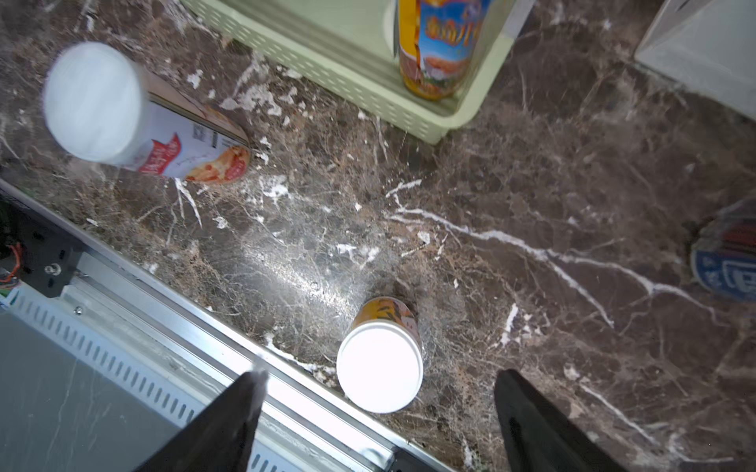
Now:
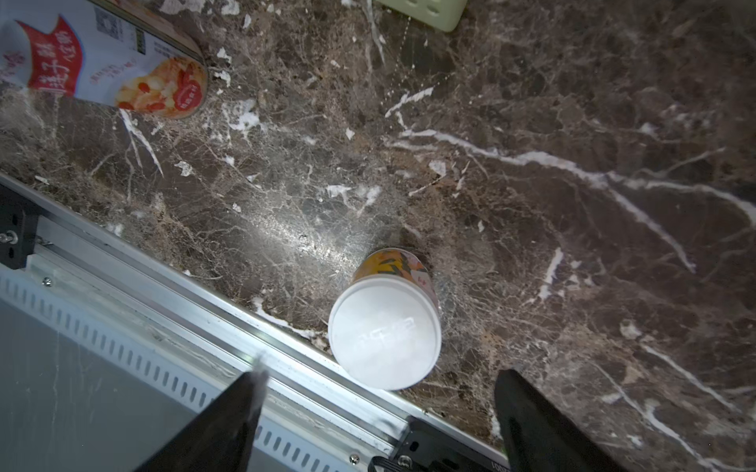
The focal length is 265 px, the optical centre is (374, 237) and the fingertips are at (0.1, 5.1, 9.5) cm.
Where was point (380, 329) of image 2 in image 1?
[377, 365]
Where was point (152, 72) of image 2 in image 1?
[217, 158]
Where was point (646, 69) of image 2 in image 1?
[568, 181]
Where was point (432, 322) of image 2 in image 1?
[417, 360]
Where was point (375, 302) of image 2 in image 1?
[374, 341]
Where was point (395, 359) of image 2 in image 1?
[387, 390]
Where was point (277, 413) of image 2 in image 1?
[275, 442]
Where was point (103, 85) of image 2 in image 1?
[182, 167]
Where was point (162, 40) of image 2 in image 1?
[226, 136]
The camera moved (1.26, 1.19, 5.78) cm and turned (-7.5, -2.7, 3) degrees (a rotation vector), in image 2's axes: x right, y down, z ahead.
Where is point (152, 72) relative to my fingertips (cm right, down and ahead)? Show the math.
Match in image 1: (217, 158)
Lens distortion: small
Without the rotation = (217, 158) rotated by (7.5, 2.7, -3) degrees = (222, 130)
Disparity in x = 222 − 152 = 70 px
Pixels from centre = 222 − 374 = -152 px
Depth = (focal length × move right − pixels from centre × move ahead) ÷ disparity = (265 × 1.26 − (-152) × 5.78) ÷ 70 = (333.9 − (-878.56)) ÷ 70 = 1212.46 ÷ 70 = 17.3 cm
Right of the camera ≈ -14.6 cm
Down from the camera ≈ -10.1 cm
From the fingertips = (right, down, depth) − fingertips = (-14.6, -10.1, 17.3) − (0.1, 5.1, 9.5) = (-14.7, -15.2, 7.8) cm
If I closed now, would that point be between the fingertips? no
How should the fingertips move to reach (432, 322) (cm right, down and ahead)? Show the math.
Match in image 1: (417, 360)
Lens distortion: small
Without the rotation = (417, 360) rotated by (7.5, 2.7, -3) degrees = (433, 318)
Disparity in y = 318 − 322 = -4 px, too small to triangulate
Depth ≈ 14.8 cm
Right of the camera ≈ 3.2 cm
Down from the camera ≈ 4.4 cm
From the fingertips = (right, down, depth) − fingertips = (3.2, 4.4, 14.8) − (0.1, 5.1, 9.5) = (3.1, -0.7, 5.3) cm
If I closed now, would that point be between the fingertips? no
